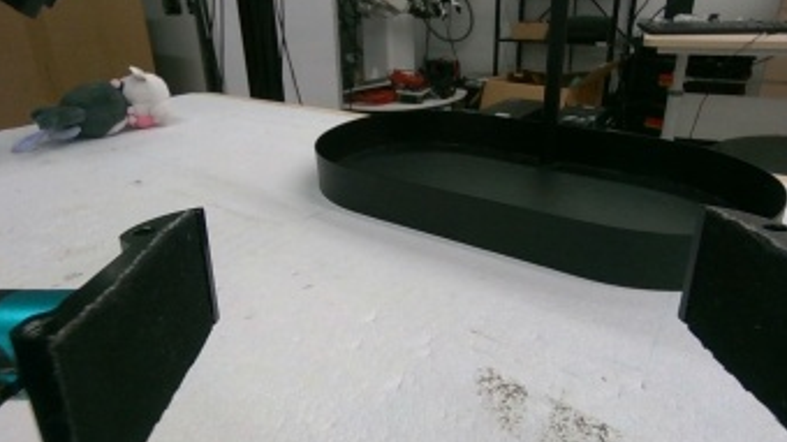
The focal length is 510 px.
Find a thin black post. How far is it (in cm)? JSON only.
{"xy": [255, 24], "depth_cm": 143.4}
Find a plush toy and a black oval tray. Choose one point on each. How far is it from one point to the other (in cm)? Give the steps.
Plush toy: pixel (103, 109), depth ≈ 51.0 cm
Black oval tray: pixel (484, 209), depth ≈ 26.4 cm
Offset in the image plane ≈ 35.8 cm
Depth offset = 51.0 - 26.4 = 24.6 cm
Straight-line distance = sqrt(offset in the image plane^2 + depth offset^2) = sqrt(35.8^2 + 24.6^2) = 43.4 cm
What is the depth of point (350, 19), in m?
2.961
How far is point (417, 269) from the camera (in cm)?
25.8
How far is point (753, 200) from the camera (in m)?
0.292
